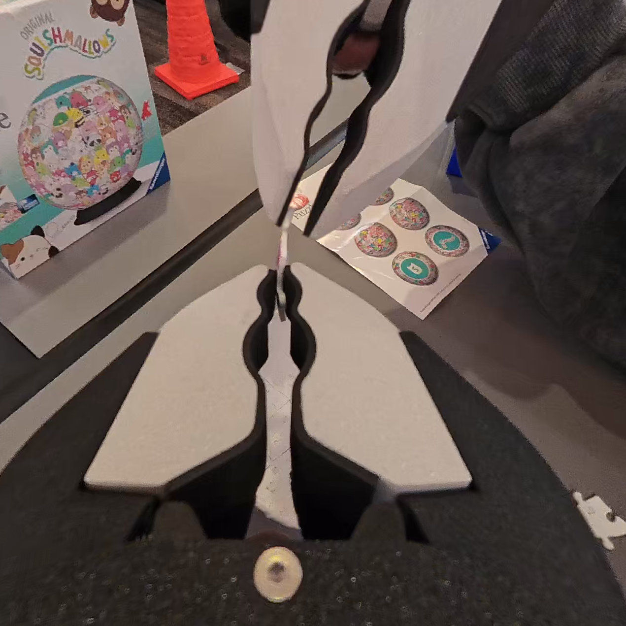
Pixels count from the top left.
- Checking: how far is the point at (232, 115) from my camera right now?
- 52.4 centimeters, roughly.
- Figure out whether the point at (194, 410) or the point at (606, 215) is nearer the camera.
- The point at (194, 410) is the nearer one.
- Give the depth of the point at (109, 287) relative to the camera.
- Its depth is about 34.9 centimeters.
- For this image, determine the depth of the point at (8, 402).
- The point at (8, 402) sits about 28.4 centimeters away.
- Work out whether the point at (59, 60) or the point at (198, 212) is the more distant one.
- The point at (198, 212) is deeper.
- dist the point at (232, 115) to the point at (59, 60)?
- approx 27.3 centimeters
